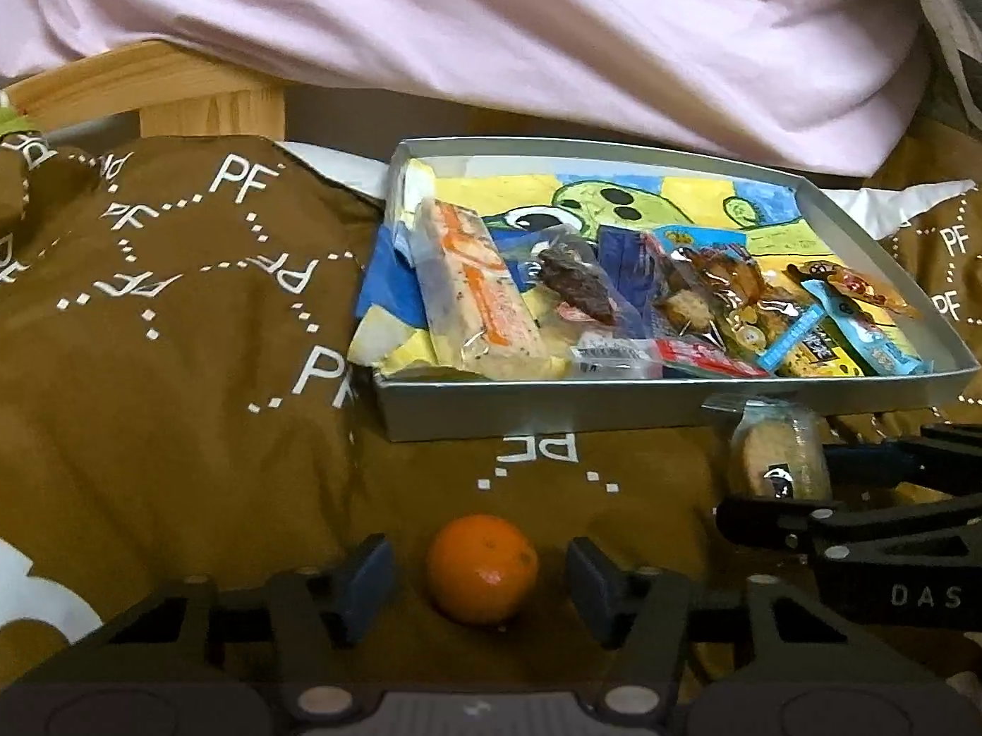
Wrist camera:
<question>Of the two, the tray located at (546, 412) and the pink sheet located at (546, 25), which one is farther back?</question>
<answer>The pink sheet</answer>
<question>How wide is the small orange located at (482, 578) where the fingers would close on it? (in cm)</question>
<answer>Around 3.3 centimeters</answer>
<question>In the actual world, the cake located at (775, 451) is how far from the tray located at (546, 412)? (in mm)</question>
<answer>Around 95 millimeters</answer>
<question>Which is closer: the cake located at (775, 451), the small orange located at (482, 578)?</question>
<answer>The small orange</answer>
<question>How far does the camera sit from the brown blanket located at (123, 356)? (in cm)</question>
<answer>Around 15.4 centimeters</answer>
